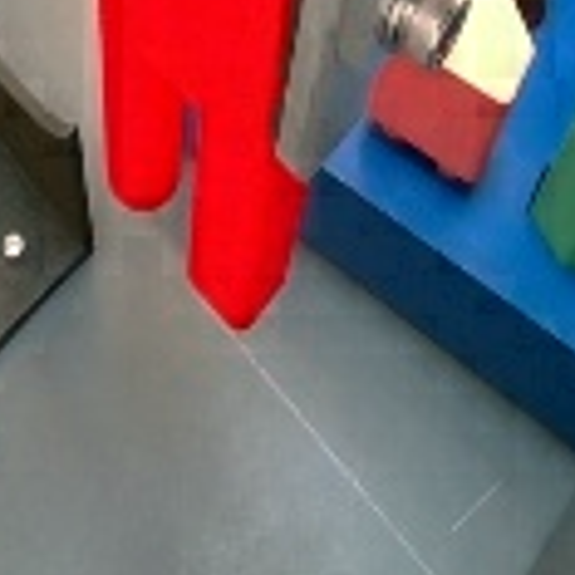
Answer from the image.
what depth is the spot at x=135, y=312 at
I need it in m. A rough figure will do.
0.36
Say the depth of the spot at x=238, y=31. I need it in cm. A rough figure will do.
13
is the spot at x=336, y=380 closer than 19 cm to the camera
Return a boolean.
false
